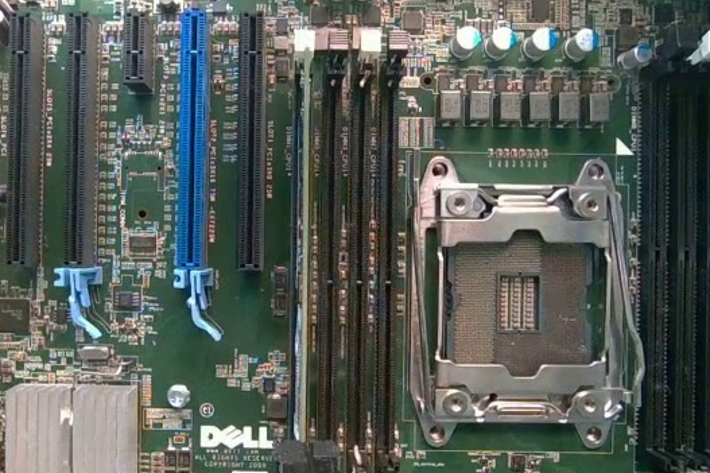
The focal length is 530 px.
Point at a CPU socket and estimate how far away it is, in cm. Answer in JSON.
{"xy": [520, 320], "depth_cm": 18.9}
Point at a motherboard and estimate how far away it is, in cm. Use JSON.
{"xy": [231, 190], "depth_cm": 19.4}
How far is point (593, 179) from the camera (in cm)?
19.0
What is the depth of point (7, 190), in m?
0.188
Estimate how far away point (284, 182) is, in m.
0.193
